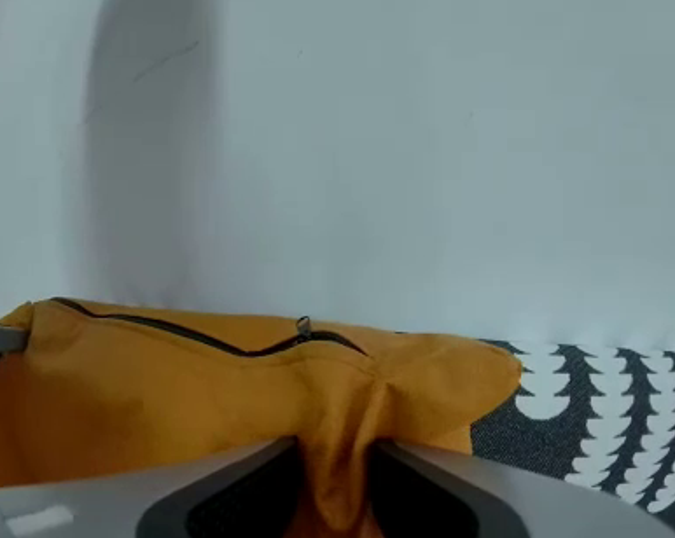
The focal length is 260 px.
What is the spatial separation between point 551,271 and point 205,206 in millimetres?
308

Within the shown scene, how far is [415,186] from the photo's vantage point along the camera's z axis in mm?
189

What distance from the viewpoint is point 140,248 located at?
28.5cm

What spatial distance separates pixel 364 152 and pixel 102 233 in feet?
1.20

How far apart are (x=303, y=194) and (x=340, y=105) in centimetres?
7.4

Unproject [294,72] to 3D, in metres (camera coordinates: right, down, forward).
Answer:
(-0.033, -0.156, 0.187)

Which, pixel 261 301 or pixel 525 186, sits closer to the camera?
pixel 525 186

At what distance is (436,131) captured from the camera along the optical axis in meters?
0.17

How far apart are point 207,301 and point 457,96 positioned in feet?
0.97

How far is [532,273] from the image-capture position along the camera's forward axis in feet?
0.59

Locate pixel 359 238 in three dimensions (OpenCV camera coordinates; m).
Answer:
(0.017, -0.025, 0.211)

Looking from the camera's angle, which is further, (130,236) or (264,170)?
(130,236)

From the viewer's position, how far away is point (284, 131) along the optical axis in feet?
0.67

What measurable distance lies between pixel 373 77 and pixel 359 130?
4.0 cm

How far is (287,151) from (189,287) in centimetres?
18.5

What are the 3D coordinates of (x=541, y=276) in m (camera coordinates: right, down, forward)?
(0.160, 0.001, 0.178)

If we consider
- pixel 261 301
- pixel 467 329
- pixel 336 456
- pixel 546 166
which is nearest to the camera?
pixel 336 456

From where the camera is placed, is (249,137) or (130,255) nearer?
(249,137)

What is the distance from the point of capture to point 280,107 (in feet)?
0.65

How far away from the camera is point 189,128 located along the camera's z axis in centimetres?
22.3

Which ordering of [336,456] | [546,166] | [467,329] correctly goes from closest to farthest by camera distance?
[336,456] → [546,166] → [467,329]

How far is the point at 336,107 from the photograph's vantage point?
0.616ft

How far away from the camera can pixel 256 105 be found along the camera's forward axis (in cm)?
20.2
